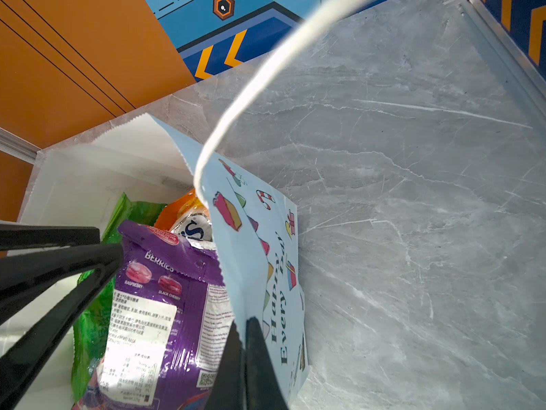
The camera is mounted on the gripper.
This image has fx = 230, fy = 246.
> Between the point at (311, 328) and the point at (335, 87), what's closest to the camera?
point at (311, 328)
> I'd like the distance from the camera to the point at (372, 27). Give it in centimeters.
47.4
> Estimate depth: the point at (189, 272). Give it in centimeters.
16.6
